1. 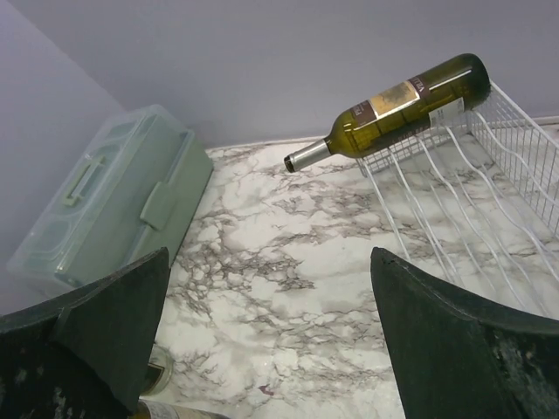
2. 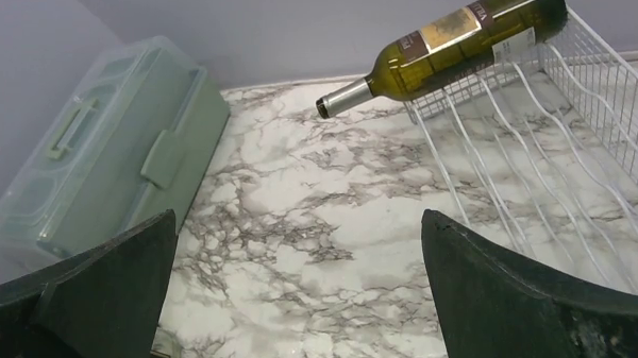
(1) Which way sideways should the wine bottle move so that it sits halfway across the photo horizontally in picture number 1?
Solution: Left
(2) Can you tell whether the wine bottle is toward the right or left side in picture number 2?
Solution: Right
